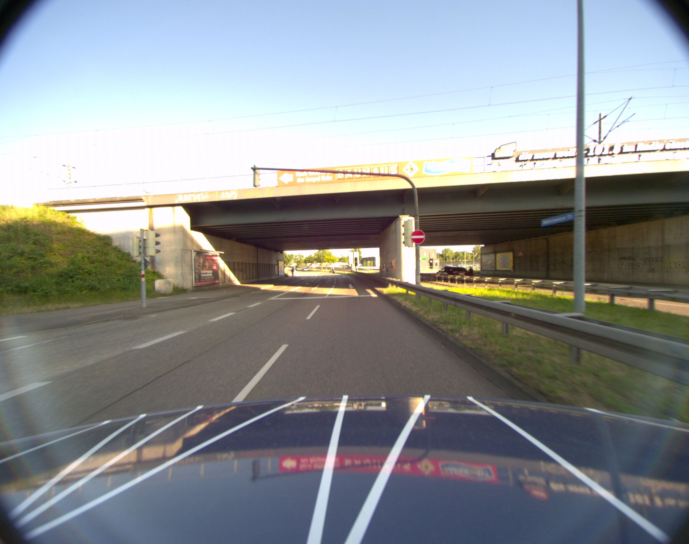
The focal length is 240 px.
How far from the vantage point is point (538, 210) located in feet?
51.1

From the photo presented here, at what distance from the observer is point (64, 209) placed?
17621 millimetres

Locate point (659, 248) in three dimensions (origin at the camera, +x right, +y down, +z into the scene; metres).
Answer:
(23.11, -1.95, 17.85)

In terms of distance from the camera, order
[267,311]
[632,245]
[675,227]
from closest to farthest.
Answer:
[267,311]
[675,227]
[632,245]

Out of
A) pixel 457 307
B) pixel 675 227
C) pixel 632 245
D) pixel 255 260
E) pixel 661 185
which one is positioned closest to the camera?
pixel 457 307

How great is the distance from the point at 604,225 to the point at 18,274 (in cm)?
4308

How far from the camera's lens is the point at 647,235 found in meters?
18.5

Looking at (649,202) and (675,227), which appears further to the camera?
(675,227)

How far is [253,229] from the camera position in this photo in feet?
66.6

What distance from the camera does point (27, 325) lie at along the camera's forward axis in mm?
8300

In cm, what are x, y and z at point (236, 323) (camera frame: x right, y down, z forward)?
(-373, 166, 825)

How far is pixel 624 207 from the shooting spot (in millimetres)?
15003

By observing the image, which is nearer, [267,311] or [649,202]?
[267,311]

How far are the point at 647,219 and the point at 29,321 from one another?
38.6 metres

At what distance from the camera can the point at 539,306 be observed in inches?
298

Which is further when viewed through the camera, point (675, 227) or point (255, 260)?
point (255, 260)

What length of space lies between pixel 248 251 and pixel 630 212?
33.5 metres

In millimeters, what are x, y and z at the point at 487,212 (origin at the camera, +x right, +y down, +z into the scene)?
(9351, -4098, 15913)

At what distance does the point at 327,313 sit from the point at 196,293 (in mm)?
12802

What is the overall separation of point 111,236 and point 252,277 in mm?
13817

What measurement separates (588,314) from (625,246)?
70.2 ft

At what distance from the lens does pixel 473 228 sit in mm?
22683

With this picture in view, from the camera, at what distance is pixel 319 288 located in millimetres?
21875
